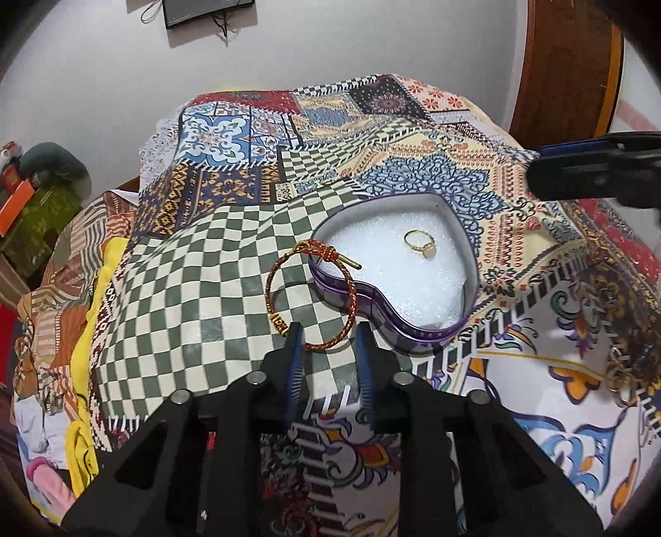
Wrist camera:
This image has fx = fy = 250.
Input: Looking at this photo, what's the depth of the point at <407, 314>? A rough figure will do.
Output: 13 cm
Input: Estimate the camera's range to the patchwork bedspread at <231, 314>. A rough figure will do.
Output: 15 cm
Input: What's the range from the camera to the point at <370, 331>? A rough figure will do.
Output: 12 cm
Input: Compare the depth of the point at <475, 264> and the point at <305, 291>; which is closer to the camera?
Output: the point at <475, 264>
Input: Depth reading at the point at <146, 191>? A rough figure will do.
Output: 32 cm
Input: What's the range from the camera to the point at <448, 269>? A rough figure will do.
Output: 14 cm
